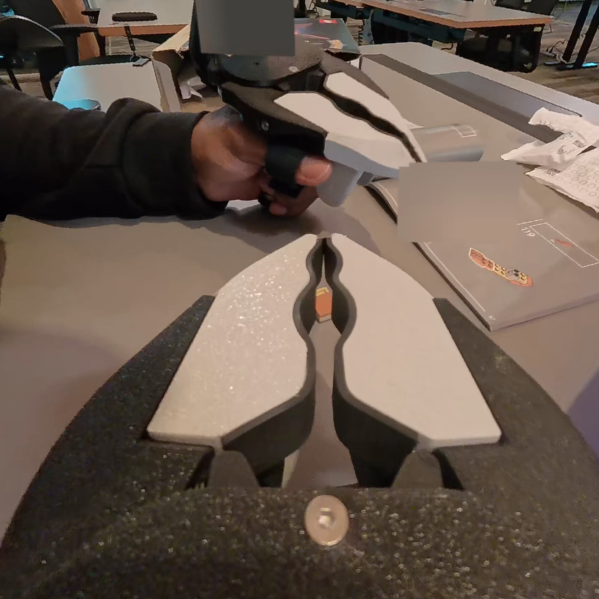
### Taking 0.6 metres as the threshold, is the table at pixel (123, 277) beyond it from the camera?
no

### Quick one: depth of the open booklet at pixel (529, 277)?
about 0.251 metres

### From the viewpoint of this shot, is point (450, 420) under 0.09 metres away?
yes

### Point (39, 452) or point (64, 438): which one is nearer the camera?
point (64, 438)

